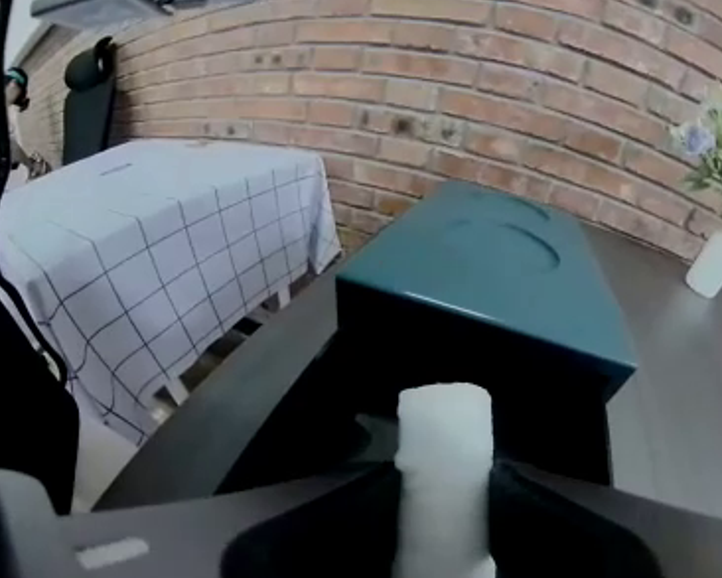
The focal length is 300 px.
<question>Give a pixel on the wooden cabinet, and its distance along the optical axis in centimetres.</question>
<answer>I don't see any wooden cabinet in this image.</answer>
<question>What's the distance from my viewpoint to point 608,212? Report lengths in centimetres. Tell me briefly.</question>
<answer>Estimated at 43.8 cm.</answer>
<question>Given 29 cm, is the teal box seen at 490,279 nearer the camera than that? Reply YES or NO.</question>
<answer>YES.</answer>
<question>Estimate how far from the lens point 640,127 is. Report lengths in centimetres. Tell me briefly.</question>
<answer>Point 640,127 sits about 34.4 cm away.</answer>
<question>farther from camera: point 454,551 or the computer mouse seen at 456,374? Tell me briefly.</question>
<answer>I can't spot any computer mouse.</answer>
